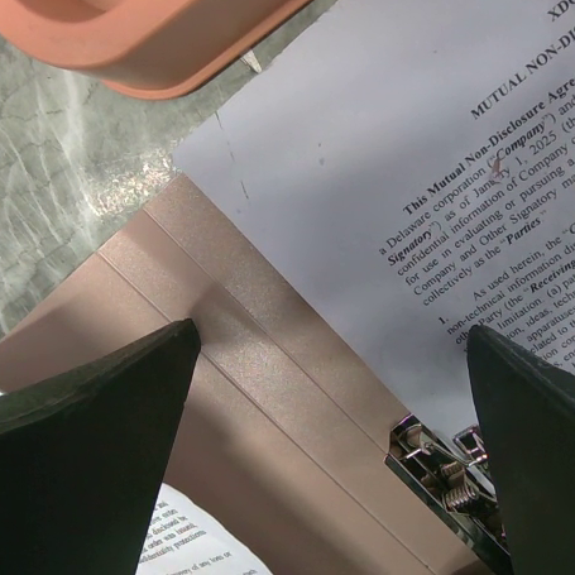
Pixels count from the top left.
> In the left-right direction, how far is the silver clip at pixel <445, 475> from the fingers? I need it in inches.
right 1.5
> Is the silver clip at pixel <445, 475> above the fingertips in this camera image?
no
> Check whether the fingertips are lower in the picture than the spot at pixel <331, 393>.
no
